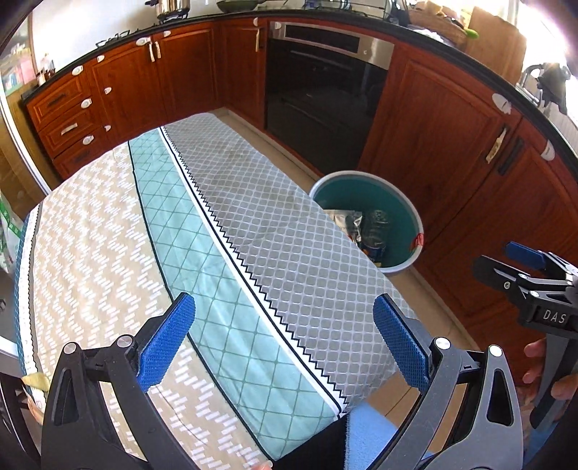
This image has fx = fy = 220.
Checking: how far is the point at (280,324) from my camera right now?
0.213 meters
Checking: how far is the point at (427,196) from the cloth-covered counter near (108,246)?
0.748 meters
quick q: the cloth-covered counter near (108,246) farther from cam than the point at (353,183)?
No
closer to camera: the point at (372,349) or the point at (181,83)?
The point at (372,349)
camera to the point at (427,196) longer than camera to the point at (293,170)?
No
Estimate the camera's range to the point at (204,130).
0.410 meters
distance the point at (280,324) and the point at (181,83)
1.422 meters
